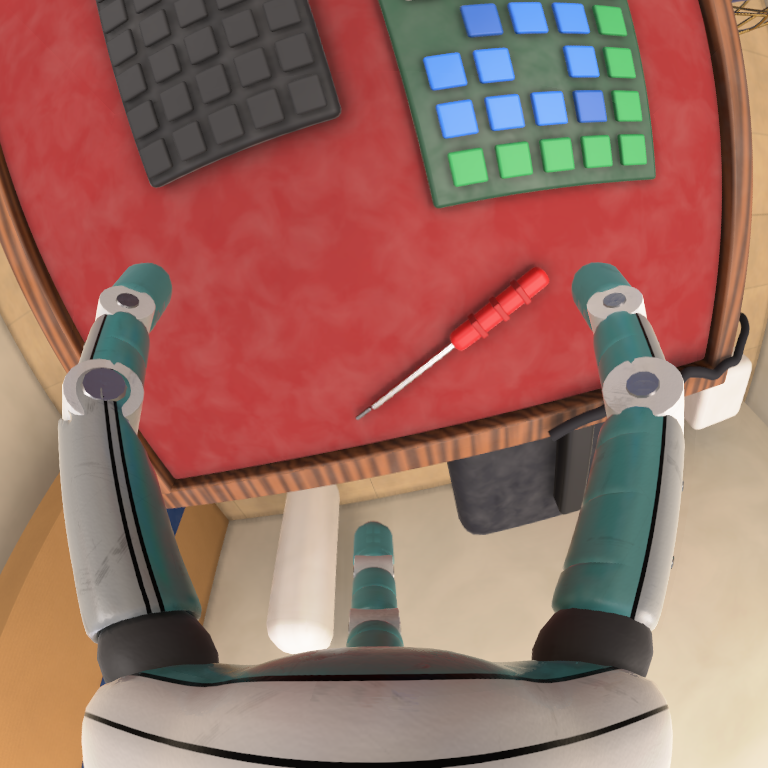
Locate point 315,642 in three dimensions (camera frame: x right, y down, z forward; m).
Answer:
(-0.202, 0.762, 0.994)

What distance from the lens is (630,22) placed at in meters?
0.228

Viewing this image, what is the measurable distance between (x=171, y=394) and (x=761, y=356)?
2301 mm

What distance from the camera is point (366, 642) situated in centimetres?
10.6

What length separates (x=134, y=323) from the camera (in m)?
0.083

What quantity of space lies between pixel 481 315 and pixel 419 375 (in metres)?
0.107

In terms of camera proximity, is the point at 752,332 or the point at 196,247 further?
the point at 752,332

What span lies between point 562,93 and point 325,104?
0.722 ft

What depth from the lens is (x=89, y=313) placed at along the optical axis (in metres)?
0.402

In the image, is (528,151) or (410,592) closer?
(528,151)

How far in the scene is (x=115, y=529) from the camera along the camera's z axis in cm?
4.7

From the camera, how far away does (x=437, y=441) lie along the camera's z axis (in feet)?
1.671

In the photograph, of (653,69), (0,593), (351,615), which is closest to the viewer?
(351,615)

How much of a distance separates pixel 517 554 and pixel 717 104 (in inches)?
55.25

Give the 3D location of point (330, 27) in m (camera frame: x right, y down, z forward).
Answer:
(-0.049, -0.324, 0.258)

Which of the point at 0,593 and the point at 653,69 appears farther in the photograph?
the point at 0,593

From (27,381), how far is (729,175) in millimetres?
2174

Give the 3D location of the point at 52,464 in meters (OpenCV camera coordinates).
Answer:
(-1.440, 0.350, 1.287)

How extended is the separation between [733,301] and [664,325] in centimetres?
12.5

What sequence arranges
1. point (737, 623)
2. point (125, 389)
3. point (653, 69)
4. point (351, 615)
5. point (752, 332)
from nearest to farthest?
point (125, 389) → point (351, 615) → point (653, 69) → point (737, 623) → point (752, 332)

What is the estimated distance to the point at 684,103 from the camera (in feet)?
0.915

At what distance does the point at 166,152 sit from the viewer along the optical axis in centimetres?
29.0

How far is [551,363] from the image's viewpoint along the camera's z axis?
0.469 meters
